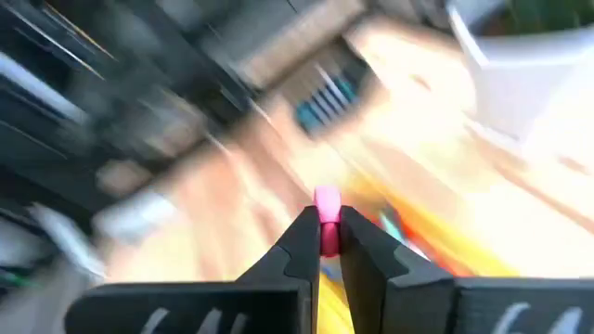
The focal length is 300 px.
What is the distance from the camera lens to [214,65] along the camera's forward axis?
0.563 meters

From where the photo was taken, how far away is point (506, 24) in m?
0.297

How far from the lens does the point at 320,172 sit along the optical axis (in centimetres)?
48.1

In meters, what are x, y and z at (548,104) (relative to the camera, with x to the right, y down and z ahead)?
(0.209, -0.053, 0.252)

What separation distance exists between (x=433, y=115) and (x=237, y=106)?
35.9cm

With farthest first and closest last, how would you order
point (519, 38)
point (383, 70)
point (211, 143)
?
point (211, 143)
point (383, 70)
point (519, 38)

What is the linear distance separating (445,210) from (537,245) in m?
0.090

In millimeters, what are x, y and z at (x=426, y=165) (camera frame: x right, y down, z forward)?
(163, -1, 395)

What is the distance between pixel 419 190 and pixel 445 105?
0.151 m

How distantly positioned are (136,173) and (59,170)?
0.124 metres

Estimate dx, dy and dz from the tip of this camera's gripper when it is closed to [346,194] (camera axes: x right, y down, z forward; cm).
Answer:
(5.2, 2.1, 32.0)

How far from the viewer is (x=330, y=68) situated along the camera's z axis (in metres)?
0.631

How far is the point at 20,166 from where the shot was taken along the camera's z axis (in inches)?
19.80

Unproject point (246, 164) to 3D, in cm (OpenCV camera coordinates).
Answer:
(-11.1, -0.4, 59.0)

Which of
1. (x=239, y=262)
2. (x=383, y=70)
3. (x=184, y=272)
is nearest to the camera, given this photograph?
(x=239, y=262)

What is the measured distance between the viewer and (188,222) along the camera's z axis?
0.566 meters

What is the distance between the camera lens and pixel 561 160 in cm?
31.8

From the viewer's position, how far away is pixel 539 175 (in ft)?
1.047

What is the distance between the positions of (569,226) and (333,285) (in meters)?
0.241

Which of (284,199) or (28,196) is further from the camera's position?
(28,196)

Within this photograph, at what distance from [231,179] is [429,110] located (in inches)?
14.62

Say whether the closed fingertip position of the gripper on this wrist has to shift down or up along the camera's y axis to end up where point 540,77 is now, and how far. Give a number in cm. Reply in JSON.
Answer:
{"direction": "up", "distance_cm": 9.0}

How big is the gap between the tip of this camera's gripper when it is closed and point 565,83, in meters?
0.244

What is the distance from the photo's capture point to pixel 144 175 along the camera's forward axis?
0.609 metres

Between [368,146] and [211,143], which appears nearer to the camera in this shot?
[368,146]

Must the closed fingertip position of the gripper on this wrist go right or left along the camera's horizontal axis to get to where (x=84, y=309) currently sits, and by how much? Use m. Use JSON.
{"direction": "left", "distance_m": 0.036}
